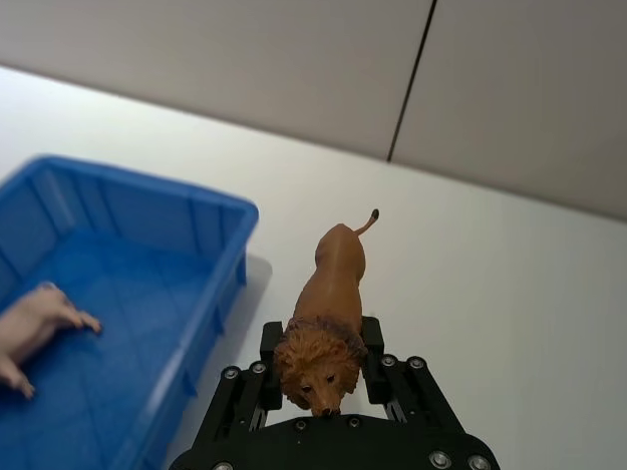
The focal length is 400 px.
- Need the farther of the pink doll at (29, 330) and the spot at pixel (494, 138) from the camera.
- the spot at pixel (494, 138)
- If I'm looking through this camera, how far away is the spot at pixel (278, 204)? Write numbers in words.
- thirty-nine centimetres
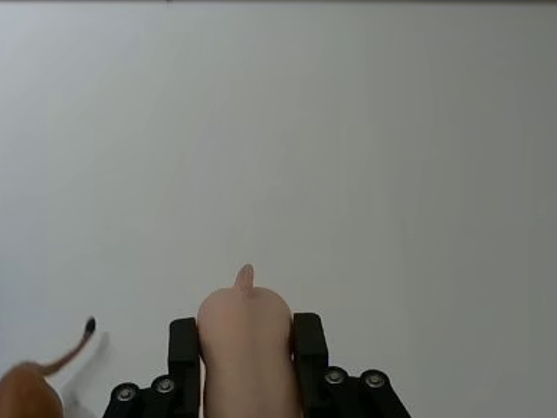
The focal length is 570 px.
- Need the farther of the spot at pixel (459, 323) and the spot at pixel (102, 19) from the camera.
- the spot at pixel (102, 19)
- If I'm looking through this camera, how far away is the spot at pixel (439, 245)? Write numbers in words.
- twenty-seven centimetres
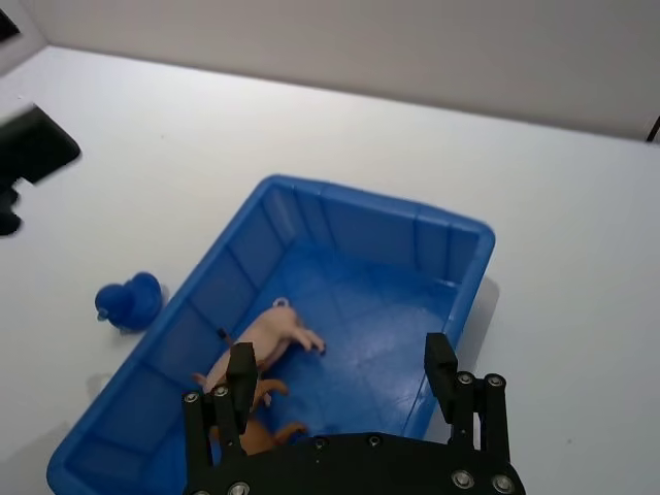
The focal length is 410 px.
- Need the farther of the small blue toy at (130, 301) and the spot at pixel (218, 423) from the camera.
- the small blue toy at (130, 301)
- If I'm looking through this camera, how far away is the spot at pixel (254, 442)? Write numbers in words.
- twenty-four centimetres
